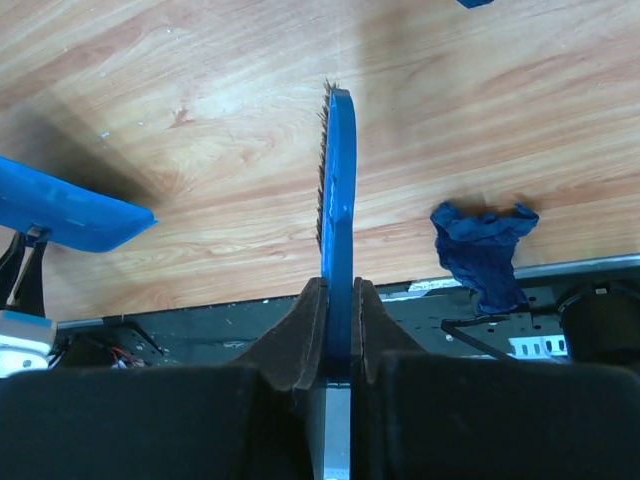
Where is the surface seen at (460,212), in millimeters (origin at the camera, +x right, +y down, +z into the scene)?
(106, -21, 319)

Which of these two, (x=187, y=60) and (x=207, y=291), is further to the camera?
(x=207, y=291)

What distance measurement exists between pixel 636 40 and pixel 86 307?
606 mm

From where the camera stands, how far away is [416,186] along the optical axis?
31.2 cm

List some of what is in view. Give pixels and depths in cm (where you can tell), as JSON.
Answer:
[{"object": "brush", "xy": [338, 200]}, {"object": "dark blue scrap", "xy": [483, 240], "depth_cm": 31.6}]

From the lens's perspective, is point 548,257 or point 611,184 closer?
point 611,184

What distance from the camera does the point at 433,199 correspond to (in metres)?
0.317

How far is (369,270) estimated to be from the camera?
388 mm

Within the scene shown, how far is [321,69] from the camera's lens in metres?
0.267

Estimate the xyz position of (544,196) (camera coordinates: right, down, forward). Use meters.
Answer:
(0.158, -0.031, 0.293)

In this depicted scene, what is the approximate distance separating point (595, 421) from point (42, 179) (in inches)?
14.99

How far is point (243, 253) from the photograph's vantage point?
41.1 cm

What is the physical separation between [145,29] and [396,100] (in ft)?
0.546

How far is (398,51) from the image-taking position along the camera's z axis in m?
0.248

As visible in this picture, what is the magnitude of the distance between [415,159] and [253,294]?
0.236 metres

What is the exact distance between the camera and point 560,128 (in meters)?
0.257

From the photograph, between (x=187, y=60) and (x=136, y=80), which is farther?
(x=136, y=80)

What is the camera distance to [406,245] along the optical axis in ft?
1.169
